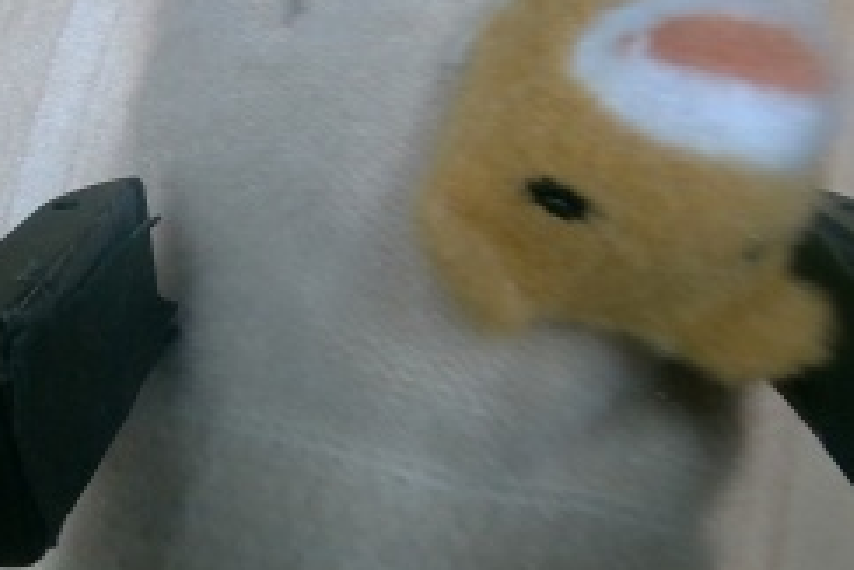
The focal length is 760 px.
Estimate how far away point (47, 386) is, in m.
0.072
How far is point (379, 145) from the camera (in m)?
0.087
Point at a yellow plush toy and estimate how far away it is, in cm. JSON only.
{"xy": [621, 194], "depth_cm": 6.4}
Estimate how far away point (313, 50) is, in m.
0.096
